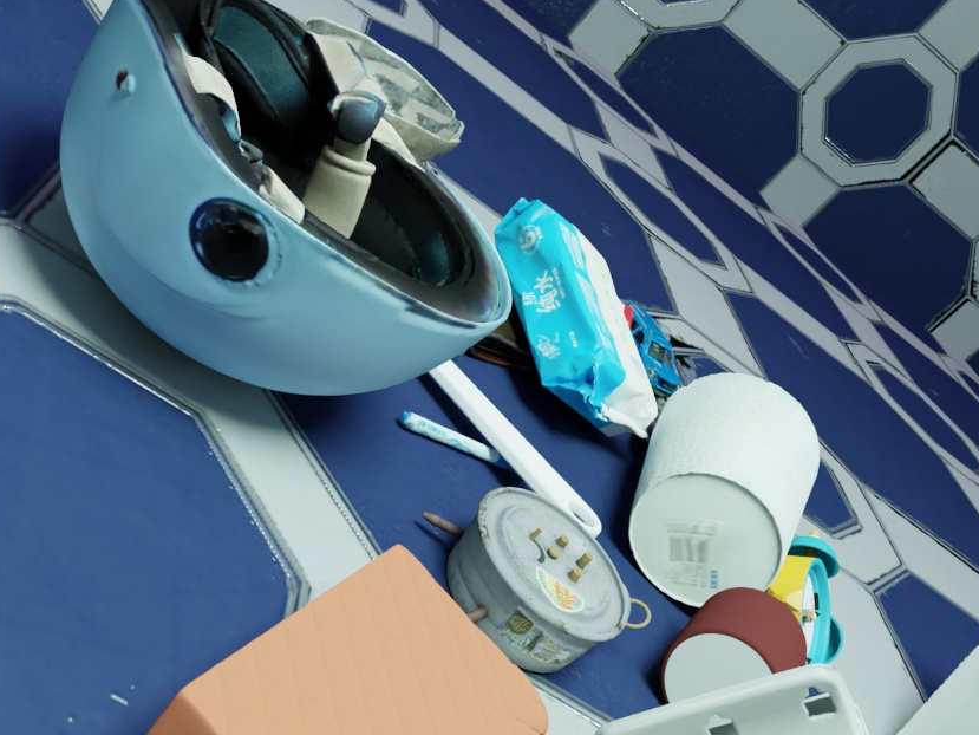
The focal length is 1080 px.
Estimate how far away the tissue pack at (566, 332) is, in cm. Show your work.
Edges: (534, 200), (614, 435)
True span: about 20.5 cm
Apparent span = sqrt((614 - 534)^2 + (435 - 200)^2) = 248 px
Distance from the camera = focal length * true span / apparent span = 1080 * 20.5 / 248 = 89.3 cm
